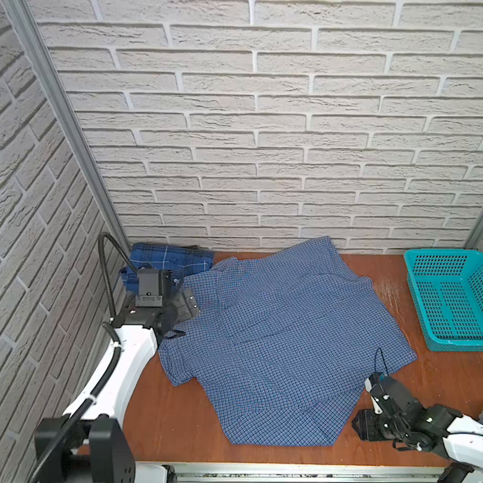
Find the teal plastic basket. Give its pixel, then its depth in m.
(460, 304), 1.127 m
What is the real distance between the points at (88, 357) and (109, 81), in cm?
73.9
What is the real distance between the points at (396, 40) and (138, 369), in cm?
86.3
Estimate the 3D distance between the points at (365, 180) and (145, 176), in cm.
66.0
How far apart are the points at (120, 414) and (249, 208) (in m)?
0.809
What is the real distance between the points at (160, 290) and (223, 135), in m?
0.511
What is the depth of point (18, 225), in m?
0.731
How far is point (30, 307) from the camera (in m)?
0.770
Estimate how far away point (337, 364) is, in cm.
96.0
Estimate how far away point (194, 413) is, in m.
0.885
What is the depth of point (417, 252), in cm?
114.4
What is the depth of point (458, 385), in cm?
95.3
